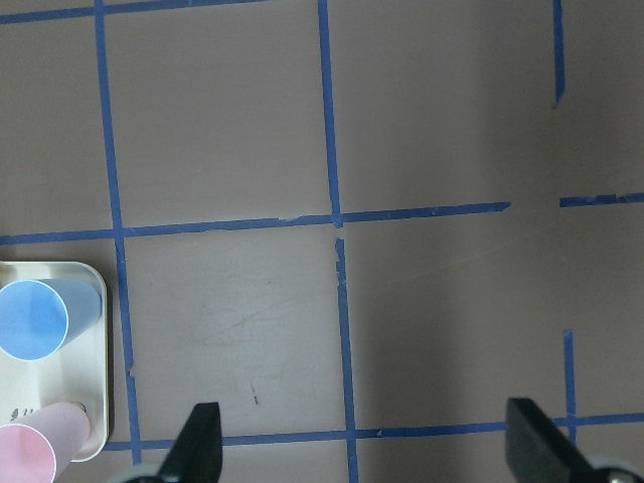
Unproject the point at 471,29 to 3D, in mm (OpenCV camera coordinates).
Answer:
(155, -226, 492)

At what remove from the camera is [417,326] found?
510 millimetres

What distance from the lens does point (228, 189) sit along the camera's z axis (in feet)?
1.665

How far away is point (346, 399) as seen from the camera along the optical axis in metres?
0.517

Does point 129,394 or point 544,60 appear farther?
point 129,394

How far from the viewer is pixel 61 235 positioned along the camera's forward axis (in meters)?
0.515

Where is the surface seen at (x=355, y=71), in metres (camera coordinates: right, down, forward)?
(0.033, -0.183, 0.497)

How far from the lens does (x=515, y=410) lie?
13.8cm

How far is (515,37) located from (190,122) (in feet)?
1.171

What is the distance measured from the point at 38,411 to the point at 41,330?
86mm

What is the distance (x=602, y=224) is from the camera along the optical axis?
0.499m

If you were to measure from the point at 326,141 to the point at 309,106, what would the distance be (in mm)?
42

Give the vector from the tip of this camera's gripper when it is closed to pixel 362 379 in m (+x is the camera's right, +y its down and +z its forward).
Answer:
(0.029, 0.093, 0.355)

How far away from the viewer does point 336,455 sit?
520 mm

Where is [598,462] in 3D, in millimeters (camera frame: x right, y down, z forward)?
(302, 242, 513)

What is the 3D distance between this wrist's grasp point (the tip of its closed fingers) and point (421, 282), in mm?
360

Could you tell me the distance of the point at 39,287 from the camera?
472mm

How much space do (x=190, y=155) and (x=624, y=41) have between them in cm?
47.6

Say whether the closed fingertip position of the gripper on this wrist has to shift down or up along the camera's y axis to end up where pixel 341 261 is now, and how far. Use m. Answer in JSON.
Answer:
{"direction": "up", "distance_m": 0.038}

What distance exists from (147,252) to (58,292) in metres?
0.101

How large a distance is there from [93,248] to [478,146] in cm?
43.4

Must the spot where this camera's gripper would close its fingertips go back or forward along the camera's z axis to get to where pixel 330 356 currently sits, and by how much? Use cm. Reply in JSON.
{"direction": "forward", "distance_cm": 35.5}

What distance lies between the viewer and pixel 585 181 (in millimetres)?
497
